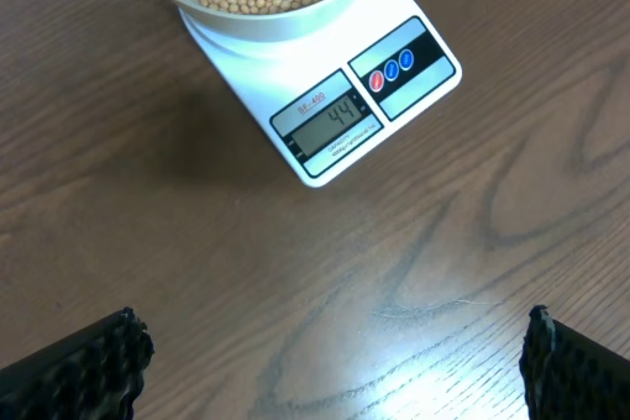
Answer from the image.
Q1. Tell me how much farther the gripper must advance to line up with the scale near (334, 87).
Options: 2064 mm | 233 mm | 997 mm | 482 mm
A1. 233 mm

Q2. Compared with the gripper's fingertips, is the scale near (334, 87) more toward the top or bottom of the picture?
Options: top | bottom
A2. top

